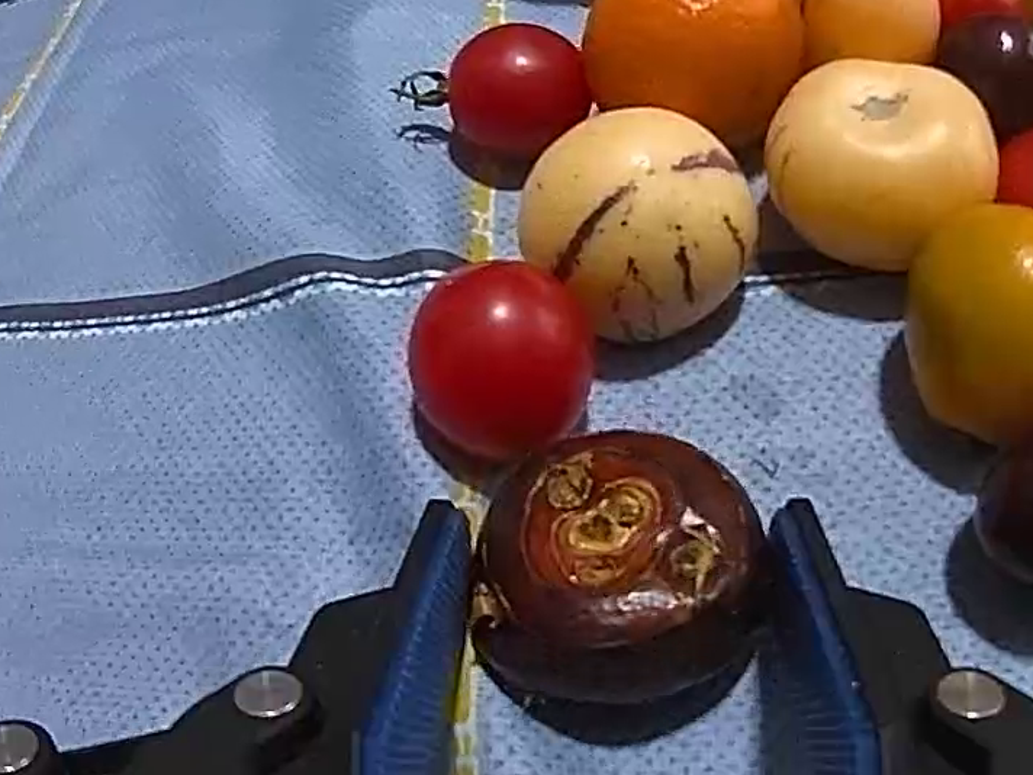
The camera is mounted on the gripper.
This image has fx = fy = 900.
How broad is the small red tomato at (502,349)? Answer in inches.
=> 1.1 in
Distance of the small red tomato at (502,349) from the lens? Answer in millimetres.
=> 129 mm
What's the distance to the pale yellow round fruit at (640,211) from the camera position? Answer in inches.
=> 5.5 in
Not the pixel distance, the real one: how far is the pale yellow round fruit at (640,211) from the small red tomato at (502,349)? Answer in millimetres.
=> 31 mm
